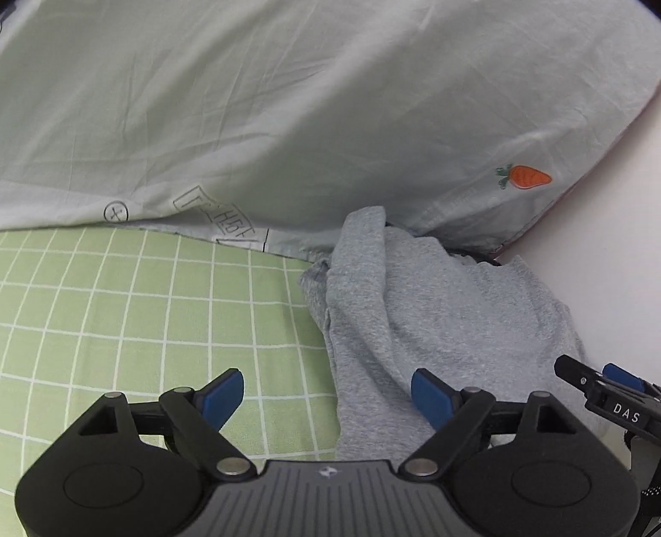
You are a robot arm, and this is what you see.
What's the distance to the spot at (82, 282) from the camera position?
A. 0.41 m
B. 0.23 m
B. 0.23 m
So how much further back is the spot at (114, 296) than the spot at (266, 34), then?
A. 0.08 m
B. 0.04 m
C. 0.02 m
B. 0.04 m
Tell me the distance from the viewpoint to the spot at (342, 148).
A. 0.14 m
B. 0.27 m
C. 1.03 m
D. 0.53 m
B. 0.27 m
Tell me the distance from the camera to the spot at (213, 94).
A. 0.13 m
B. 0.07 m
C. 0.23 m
C. 0.23 m
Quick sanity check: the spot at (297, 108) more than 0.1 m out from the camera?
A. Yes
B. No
A. Yes
